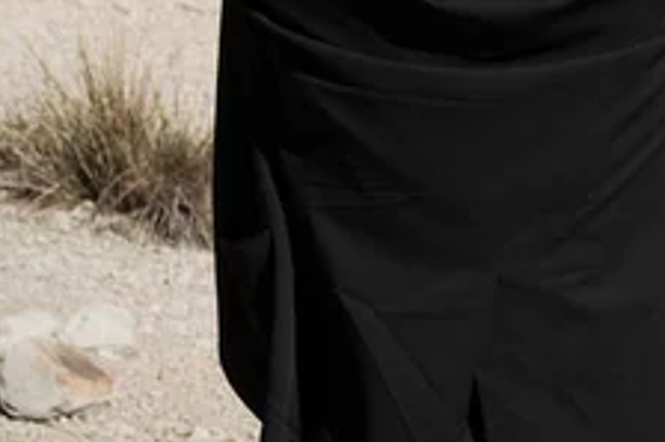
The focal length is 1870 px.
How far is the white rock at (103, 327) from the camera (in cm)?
605.1
